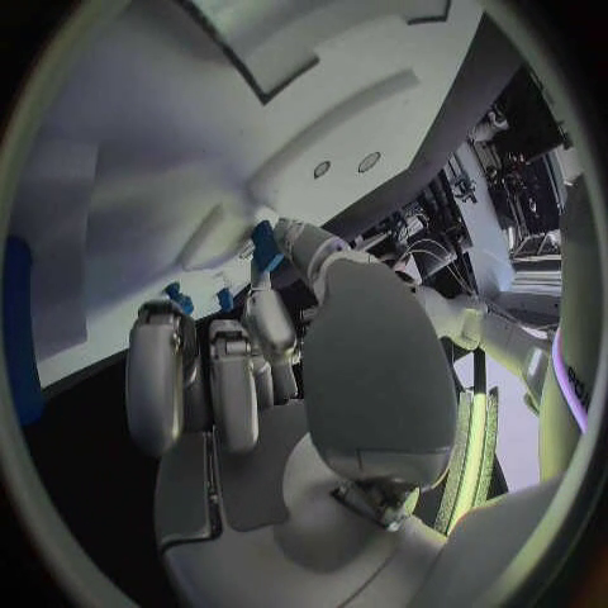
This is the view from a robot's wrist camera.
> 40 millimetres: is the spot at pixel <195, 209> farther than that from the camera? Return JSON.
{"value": true}
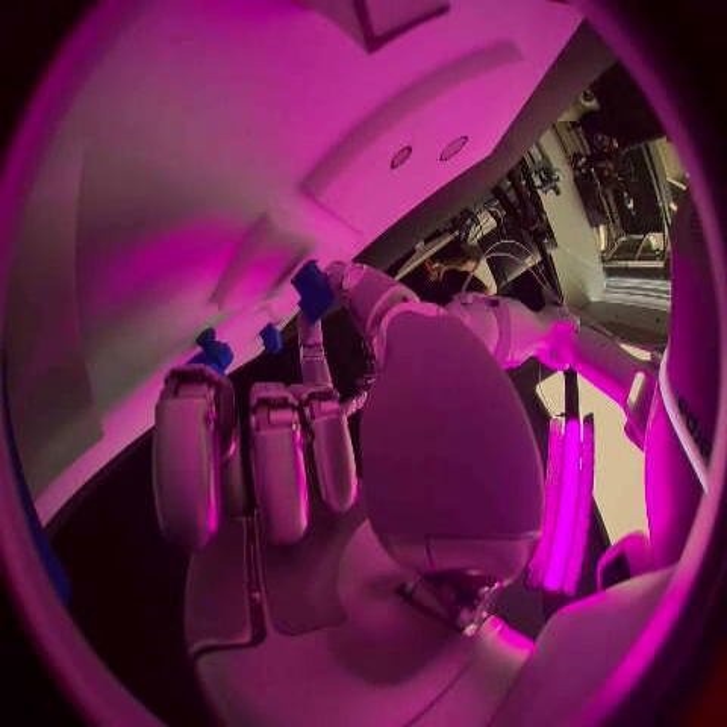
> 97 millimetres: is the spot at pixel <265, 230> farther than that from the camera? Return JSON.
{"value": false}
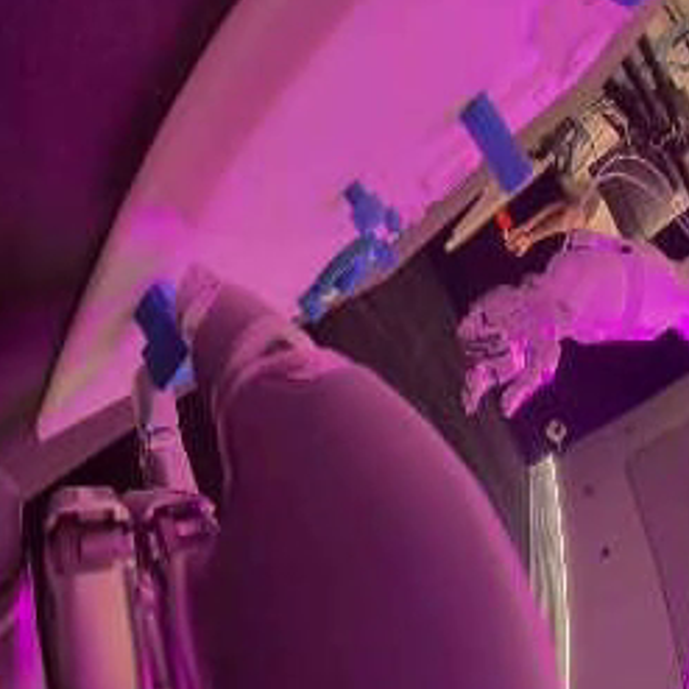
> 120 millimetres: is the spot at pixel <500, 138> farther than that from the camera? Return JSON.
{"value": true}
